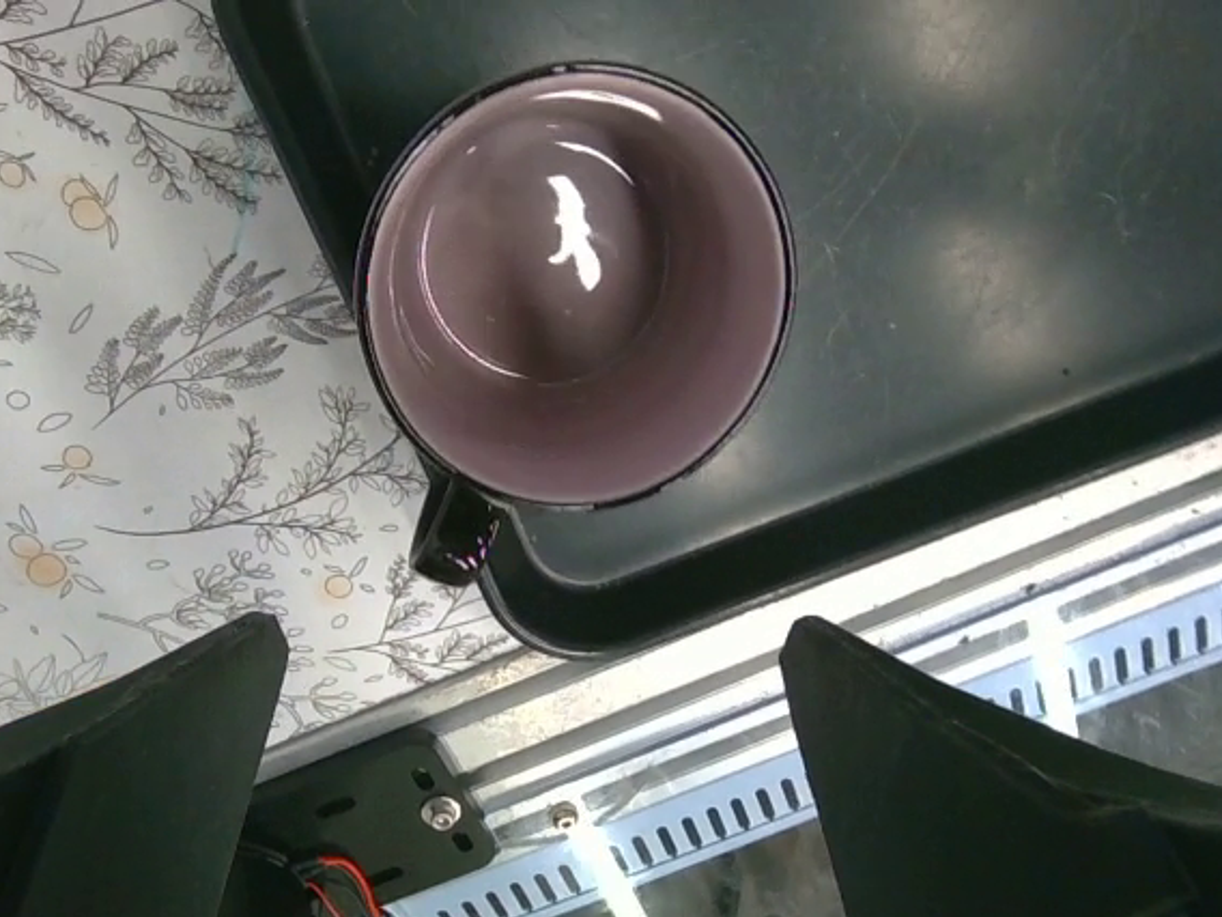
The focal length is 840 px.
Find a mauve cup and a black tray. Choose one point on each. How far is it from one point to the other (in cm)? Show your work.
Mauve cup: pixel (577, 267), depth ~ 24.6 cm
Black tray: pixel (1003, 171), depth ~ 25.0 cm
Offset across the image ~ 13.3 cm
Depth offset = 25.0 - 24.6 = 0.4 cm
Straight-line distance = sqrt(offset across the image**2 + depth offset**2) = sqrt(13.3**2 + 0.4**2) = 13.3 cm
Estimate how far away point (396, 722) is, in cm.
31.0
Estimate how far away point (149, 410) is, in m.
0.25
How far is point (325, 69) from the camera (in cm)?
22.0
